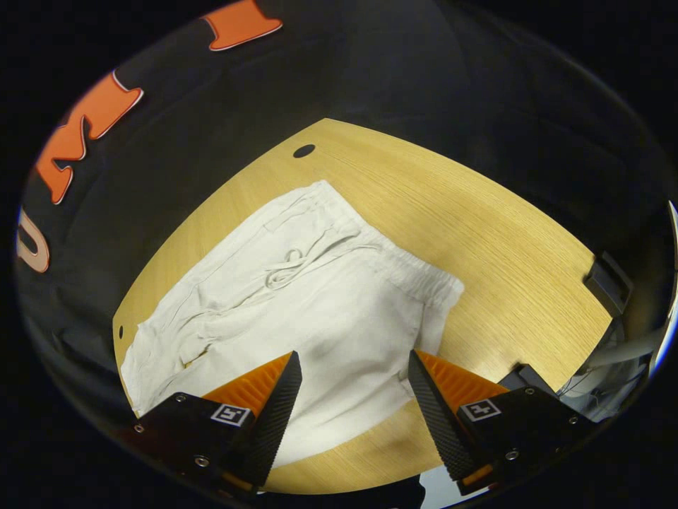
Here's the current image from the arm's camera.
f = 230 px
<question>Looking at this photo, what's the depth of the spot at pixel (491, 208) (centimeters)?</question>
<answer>Estimated at 23.1 centimeters.</answer>
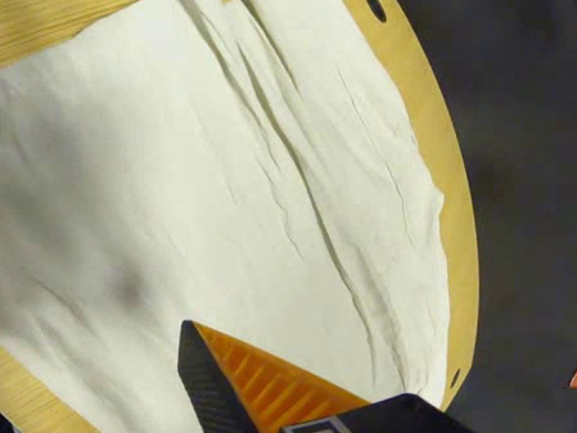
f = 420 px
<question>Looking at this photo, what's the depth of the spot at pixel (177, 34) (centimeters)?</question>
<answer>Estimated at 22.5 centimeters.</answer>
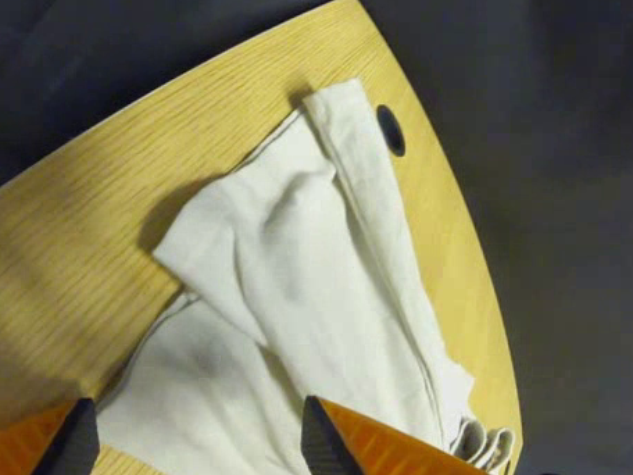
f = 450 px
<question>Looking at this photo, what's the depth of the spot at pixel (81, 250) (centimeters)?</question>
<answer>Estimated at 16.3 centimeters.</answer>
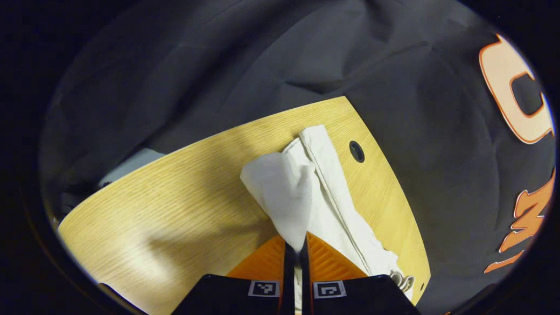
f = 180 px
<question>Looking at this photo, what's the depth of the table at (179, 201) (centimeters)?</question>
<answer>Estimated at 14.5 centimeters.</answer>
